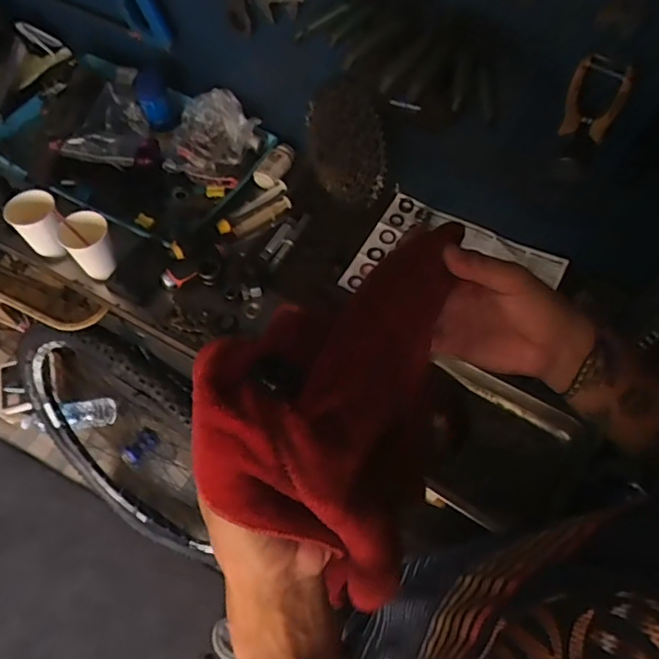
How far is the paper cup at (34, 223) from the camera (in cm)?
81.7
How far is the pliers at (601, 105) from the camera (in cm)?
63.0
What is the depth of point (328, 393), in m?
0.276
